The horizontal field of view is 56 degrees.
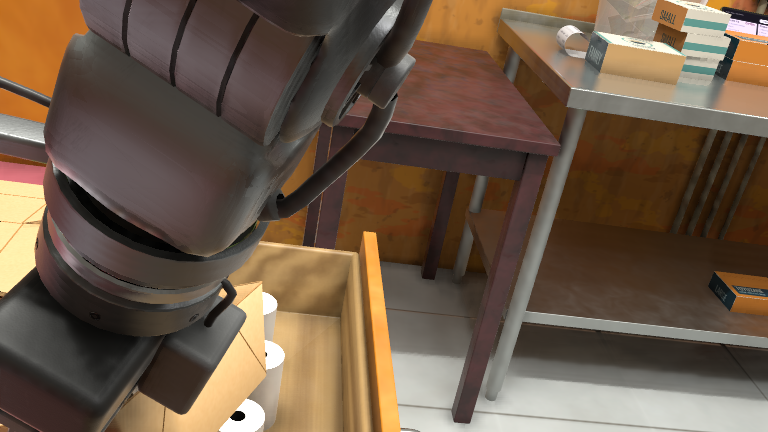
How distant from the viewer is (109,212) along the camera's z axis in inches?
8.21

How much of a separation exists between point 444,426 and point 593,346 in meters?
0.62

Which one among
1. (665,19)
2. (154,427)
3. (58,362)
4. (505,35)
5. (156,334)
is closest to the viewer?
(58,362)

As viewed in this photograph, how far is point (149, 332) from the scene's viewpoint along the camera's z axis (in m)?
0.24

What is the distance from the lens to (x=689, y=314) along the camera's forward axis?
71.35 inches

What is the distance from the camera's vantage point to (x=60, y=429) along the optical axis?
22.5 centimetres

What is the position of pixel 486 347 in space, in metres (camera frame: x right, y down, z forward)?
(0.223, 0.286, 1.587)

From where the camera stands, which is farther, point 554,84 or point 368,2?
point 554,84

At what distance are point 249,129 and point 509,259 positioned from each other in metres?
1.35

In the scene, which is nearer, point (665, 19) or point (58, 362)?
point (58, 362)

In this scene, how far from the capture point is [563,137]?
58.17 inches

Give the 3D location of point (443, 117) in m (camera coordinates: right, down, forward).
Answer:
(0.113, -0.187, 1.388)

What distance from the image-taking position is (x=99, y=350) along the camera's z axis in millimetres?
229

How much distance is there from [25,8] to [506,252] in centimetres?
100.3

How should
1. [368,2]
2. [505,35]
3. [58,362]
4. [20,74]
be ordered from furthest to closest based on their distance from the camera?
[505,35], [20,74], [58,362], [368,2]

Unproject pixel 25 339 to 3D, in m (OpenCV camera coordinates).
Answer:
(-0.108, 0.037, 0.220)

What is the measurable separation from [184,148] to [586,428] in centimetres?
172.8

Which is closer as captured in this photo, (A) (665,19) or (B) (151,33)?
(B) (151,33)

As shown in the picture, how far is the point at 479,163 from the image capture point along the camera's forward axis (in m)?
1.40

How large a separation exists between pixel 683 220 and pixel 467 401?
107.7 cm

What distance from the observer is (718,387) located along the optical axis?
1.99m

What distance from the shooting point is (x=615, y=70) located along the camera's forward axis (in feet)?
5.06

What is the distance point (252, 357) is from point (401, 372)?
1.43 meters
